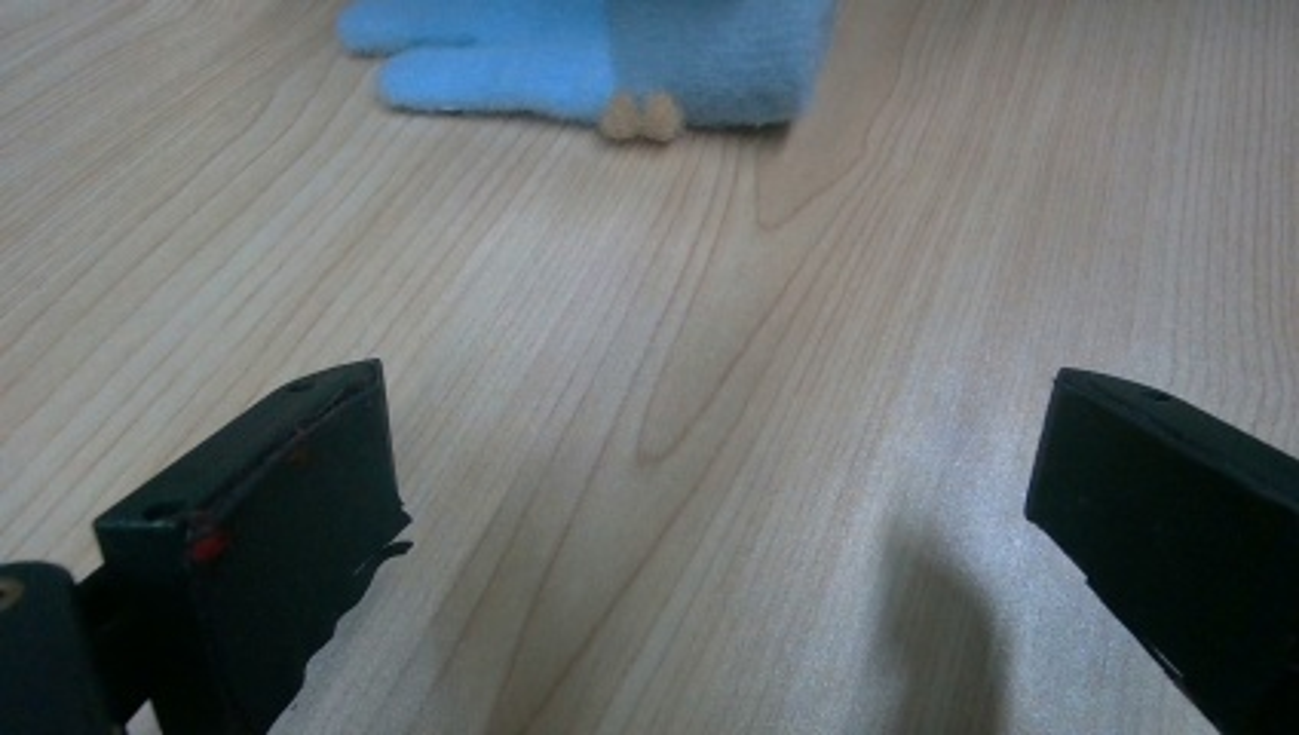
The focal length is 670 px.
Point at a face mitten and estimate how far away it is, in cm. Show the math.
Location: (641, 68)
Edges: (384, 70), (816, 70)
Span in pixels = 816 − 384 = 432 px
True span ≈ 10.2 cm
Depth = focal length × true span / span in pixels = 670 × 10.2 / 432 = 15.8 cm
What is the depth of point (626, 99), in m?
0.149
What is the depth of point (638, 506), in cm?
11.0
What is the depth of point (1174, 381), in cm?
12.0
